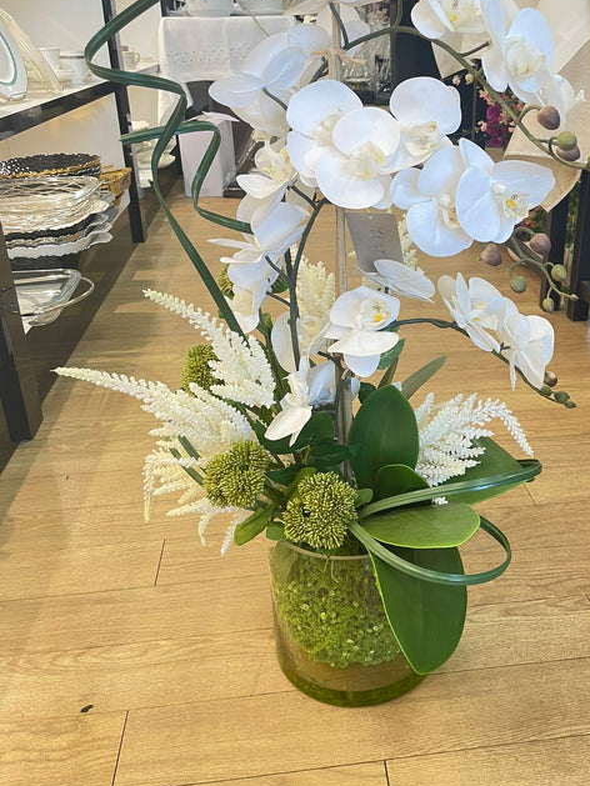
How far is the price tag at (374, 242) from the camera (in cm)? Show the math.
Opposite edges: (355, 211), (372, 273)
Real size ~ 5.4 cm
Apparent size = sqrt((372 - 355)**2 + (273 - 211)**2) = 64 px
Focal length ~ 810 px
Depth = focal length * real size / apparent size = 810 * 5.4 / 64 = 68.3 cm
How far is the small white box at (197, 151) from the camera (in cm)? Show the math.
Opposite edges: (204, 113), (210, 198)
Real size ~ 38.0 cm
Apparent size = sqrt((210 - 204)**2 + (198 - 113)**2) = 85 px
Depth = focal length * real size / apparent size = 810 * 38.0 / 85 = 362.1 cm
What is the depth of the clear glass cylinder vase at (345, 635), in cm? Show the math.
Opposite edges: (284, 542), (357, 707)
Real size ~ 18.8 cm
Apparent size = sqrt((357 - 284)**2 + (707 - 542)**2) = 180 px
Depth = focal length * real size / apparent size = 810 * 18.8 / 180 = 84.6 cm
